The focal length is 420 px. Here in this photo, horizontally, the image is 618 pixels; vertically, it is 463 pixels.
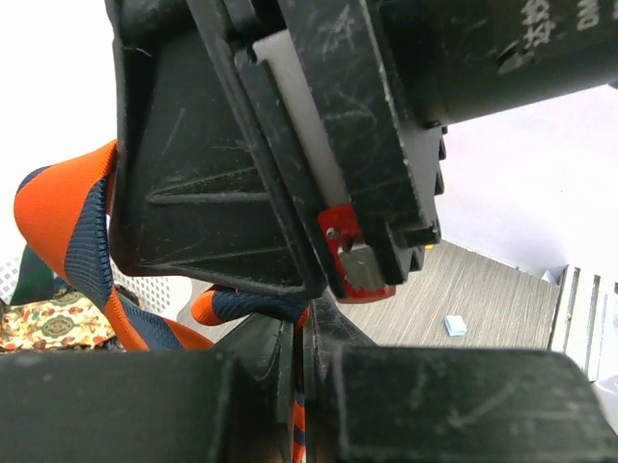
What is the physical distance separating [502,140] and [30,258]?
0.685 metres

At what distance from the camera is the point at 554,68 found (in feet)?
0.199

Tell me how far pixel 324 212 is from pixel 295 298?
2.4 centimetres

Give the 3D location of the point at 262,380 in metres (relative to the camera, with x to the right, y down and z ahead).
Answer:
(-0.005, 0.016, 0.044)

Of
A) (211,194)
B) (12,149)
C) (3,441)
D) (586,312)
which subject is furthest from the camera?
(586,312)

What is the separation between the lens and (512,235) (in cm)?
71.0

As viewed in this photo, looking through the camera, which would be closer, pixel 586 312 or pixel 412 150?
pixel 412 150

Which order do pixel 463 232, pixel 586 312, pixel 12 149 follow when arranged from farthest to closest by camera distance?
pixel 463 232, pixel 586 312, pixel 12 149

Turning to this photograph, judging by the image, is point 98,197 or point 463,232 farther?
point 463,232

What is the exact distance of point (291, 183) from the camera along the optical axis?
0.246 feet

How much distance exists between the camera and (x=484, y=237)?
743mm

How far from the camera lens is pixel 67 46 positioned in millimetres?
577

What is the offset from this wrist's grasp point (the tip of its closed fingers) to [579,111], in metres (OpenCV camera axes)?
(0.357, -0.175, 0.392)

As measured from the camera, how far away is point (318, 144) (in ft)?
0.232

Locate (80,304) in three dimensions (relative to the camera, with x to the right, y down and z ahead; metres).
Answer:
(-0.295, 0.094, 0.534)

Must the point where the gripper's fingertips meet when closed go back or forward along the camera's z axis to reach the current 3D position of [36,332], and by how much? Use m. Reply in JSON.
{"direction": "forward", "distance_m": 0.357}

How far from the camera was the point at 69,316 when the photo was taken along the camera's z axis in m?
0.520

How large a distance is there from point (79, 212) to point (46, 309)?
51.5 centimetres

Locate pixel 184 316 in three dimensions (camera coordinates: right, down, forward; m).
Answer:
(-0.153, 0.105, 0.512)

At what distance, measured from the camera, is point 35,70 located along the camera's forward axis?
0.553 metres

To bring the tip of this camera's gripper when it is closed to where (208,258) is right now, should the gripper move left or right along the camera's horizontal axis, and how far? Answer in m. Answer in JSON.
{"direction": "left", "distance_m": 0.021}

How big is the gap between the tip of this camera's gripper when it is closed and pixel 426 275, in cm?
56.0

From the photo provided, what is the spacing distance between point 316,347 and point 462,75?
0.176 ft

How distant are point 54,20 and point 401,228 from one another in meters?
0.662

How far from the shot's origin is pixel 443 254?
707 millimetres

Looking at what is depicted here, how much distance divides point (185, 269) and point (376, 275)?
2.24 inches

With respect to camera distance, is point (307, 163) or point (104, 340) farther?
point (104, 340)
